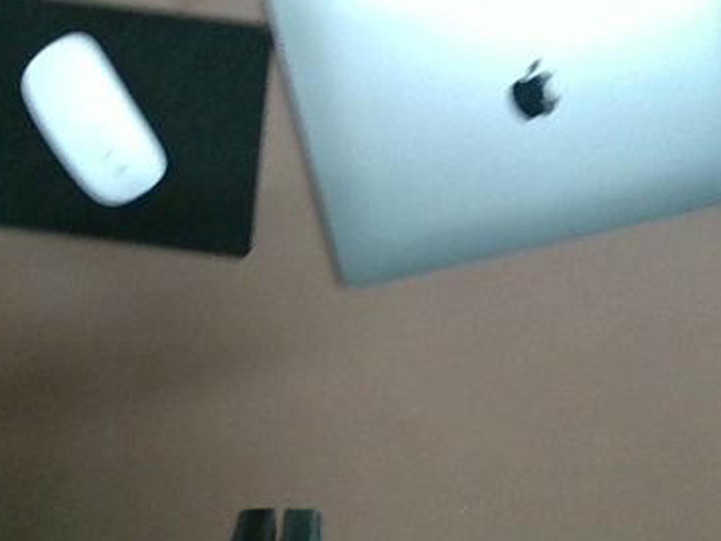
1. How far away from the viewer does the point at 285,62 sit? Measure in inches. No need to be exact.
20 inches
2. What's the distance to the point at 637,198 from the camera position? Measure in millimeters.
530 millimeters
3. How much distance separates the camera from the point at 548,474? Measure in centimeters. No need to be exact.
60 centimeters
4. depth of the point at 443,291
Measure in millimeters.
552 millimeters
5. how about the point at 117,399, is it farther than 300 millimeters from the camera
Yes
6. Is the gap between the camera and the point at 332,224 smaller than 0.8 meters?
Yes
